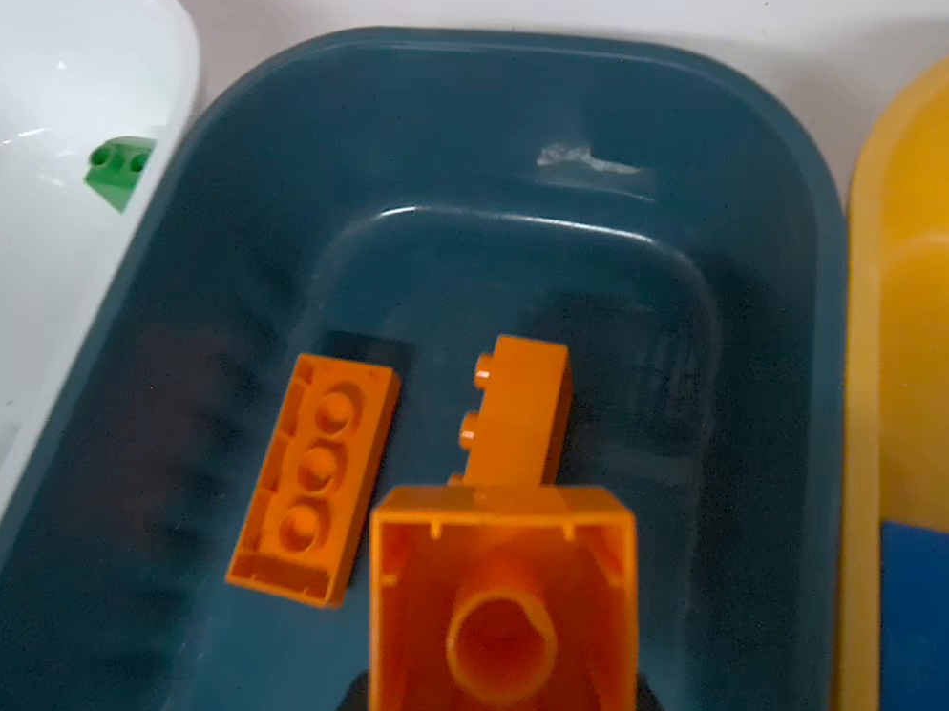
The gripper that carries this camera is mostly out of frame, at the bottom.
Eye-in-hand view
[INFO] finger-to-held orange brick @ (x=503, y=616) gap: 1 inch.
